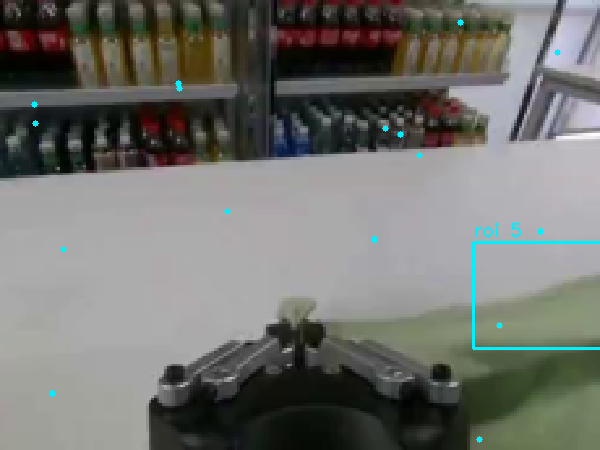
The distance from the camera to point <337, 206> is 46.2cm.
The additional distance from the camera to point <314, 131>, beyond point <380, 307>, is 104.4cm.
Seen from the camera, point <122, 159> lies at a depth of 114.5cm.
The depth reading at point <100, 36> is 101.7cm.
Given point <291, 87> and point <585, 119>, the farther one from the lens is point <585, 119>.
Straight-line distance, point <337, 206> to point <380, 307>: 16.2cm.
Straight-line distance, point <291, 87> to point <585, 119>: 224.5cm.
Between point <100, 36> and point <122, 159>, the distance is 32.8cm.
